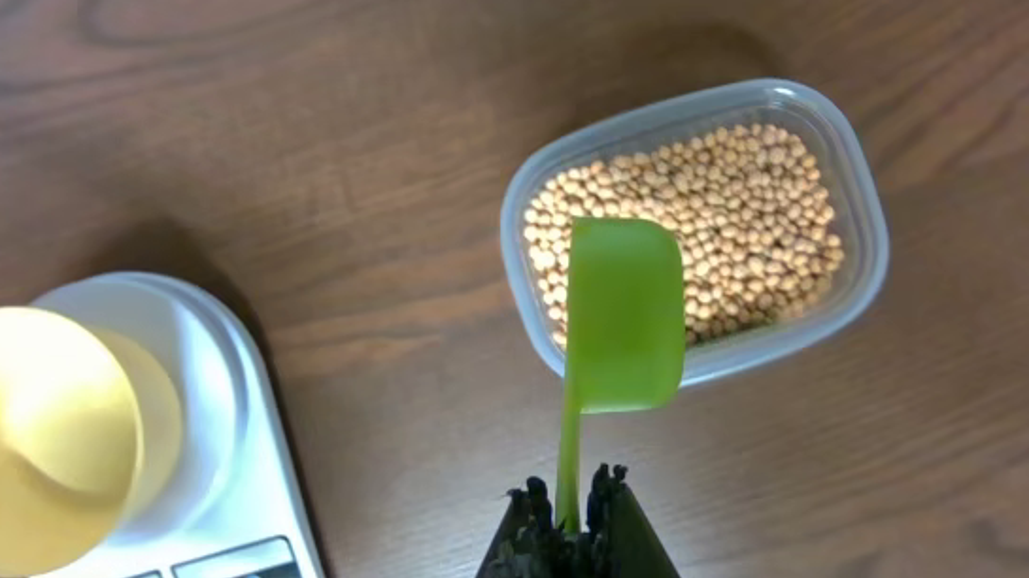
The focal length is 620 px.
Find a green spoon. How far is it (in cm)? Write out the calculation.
Pixel: (650, 337)
Edge pixels: (566, 373), (678, 380)
Size in pixels = √((678 - 566)² + (380 - 373)²) = 112 px
Real size ≈ 2.1 cm
Depth = focal length × real size / size in pixels = 620 × 2.1 / 112 = 11.6 cm
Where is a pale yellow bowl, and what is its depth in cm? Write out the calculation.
Pixel: (67, 401)
Edge pixels: (68, 320), (68, 561)
Size in pixels = 561 - 320 = 241 px
Real size ≈ 10.8 cm
Depth = focal length × real size / size in pixels = 620 × 10.8 / 241 = 27.8 cm
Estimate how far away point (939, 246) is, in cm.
32.7
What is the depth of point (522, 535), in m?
0.084
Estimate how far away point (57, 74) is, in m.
0.363
